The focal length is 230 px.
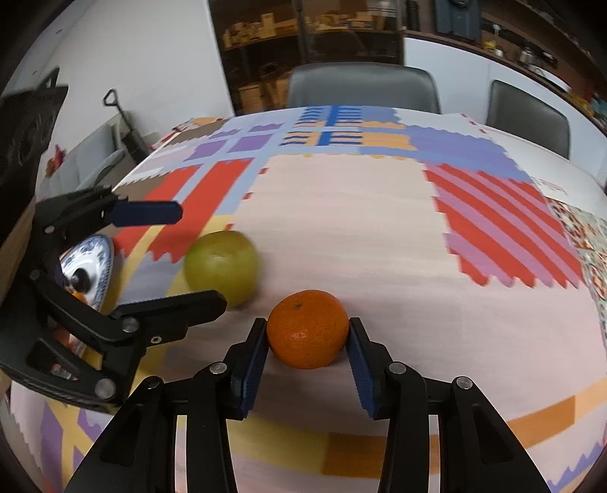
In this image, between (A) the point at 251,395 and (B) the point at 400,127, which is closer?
(A) the point at 251,395

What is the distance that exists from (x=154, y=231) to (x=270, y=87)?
1171 mm

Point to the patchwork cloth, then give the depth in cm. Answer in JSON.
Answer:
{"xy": [352, 228], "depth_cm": 18.4}

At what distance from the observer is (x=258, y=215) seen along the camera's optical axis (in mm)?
208

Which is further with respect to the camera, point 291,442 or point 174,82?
point 174,82

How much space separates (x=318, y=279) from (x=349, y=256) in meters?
0.029

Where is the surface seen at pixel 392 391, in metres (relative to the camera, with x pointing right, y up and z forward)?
(0.029, -0.044, 0.066)

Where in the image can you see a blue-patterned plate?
(99, 261)

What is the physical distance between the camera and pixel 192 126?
1.200 meters

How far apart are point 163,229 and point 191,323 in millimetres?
173

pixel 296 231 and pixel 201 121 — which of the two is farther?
pixel 201 121

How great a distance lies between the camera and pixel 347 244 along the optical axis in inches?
6.86

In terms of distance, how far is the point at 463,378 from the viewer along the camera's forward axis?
0.203 ft

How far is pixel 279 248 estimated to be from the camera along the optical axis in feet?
0.589

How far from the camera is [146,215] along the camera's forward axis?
0.439 ft

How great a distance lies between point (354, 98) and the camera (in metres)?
0.442

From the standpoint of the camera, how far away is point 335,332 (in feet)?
0.322

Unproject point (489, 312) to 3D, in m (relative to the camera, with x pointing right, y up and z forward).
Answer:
(0.125, -0.035, 0.122)

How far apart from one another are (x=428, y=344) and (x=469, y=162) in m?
0.271
